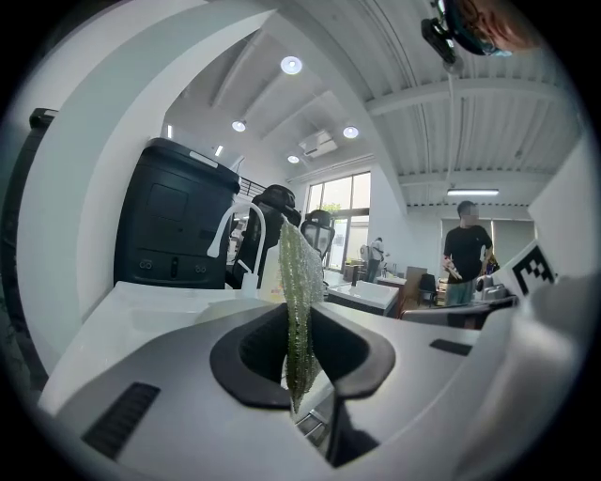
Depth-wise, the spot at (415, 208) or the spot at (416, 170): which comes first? the spot at (416, 170)
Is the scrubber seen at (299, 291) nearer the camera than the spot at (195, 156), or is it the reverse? the scrubber seen at (299, 291)
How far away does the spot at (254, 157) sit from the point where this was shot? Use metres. about 5.41 m
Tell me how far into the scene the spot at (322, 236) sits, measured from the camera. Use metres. about 1.50 m
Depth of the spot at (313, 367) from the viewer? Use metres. about 0.09 m
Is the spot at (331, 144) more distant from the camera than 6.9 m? no
